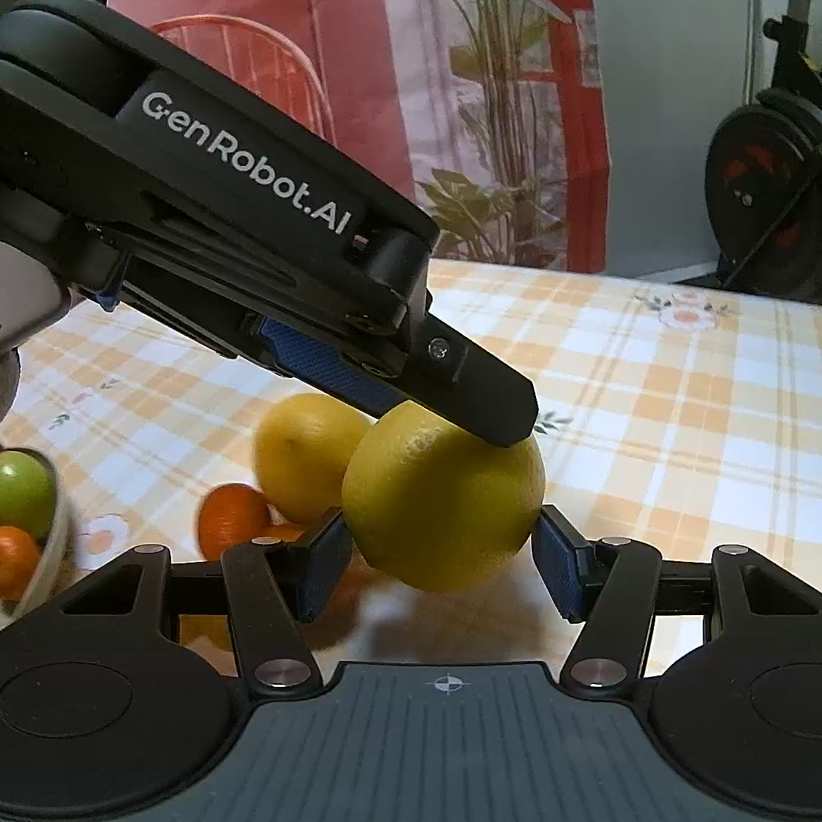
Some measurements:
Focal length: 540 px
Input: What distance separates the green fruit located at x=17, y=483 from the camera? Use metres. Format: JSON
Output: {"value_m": 0.21}
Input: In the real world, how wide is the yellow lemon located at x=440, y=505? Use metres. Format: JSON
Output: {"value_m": 0.05}
